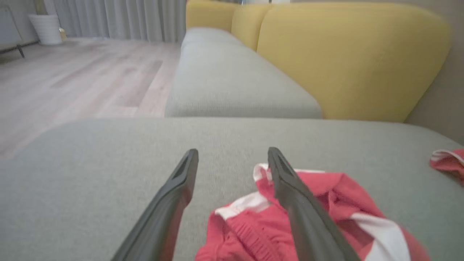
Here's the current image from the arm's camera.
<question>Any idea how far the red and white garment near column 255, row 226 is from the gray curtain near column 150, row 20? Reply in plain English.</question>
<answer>Looks like 385.0 cm.</answer>
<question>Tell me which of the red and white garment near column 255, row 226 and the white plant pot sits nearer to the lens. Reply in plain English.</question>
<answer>The red and white garment sits closer.</answer>
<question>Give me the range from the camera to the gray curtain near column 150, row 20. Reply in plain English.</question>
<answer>About 301.8 cm.</answer>
